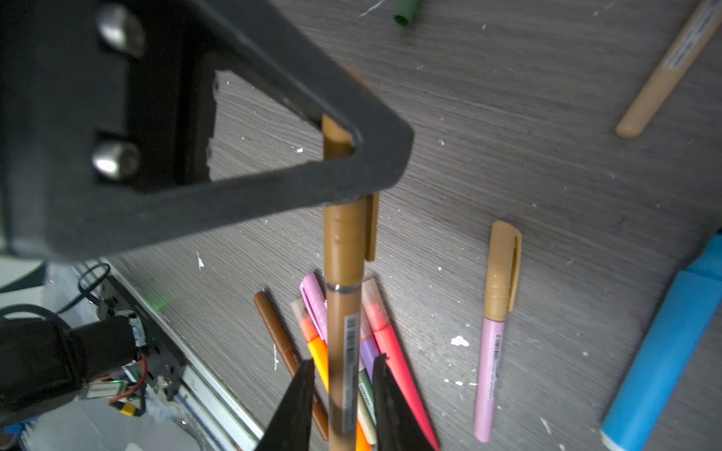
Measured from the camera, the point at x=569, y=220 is 15.0 centimeters away.
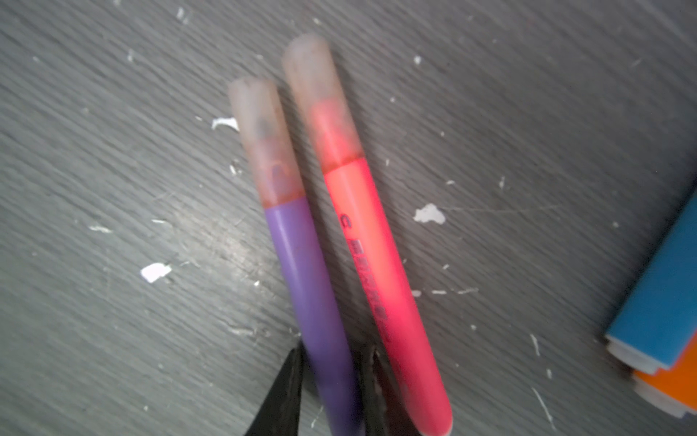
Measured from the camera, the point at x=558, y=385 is 9.7 centimeters away.
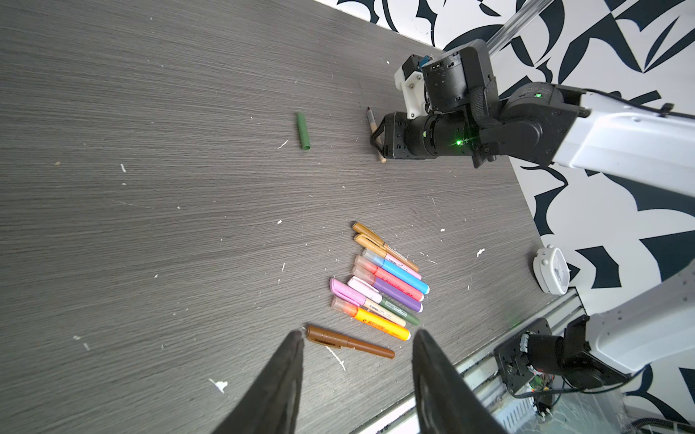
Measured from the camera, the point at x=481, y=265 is 51.6 centimeters away.
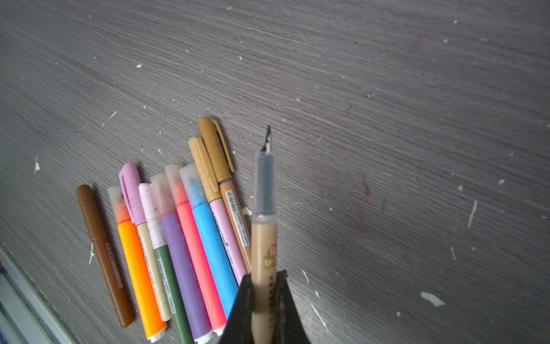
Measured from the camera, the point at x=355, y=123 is 14.7 centimeters away.
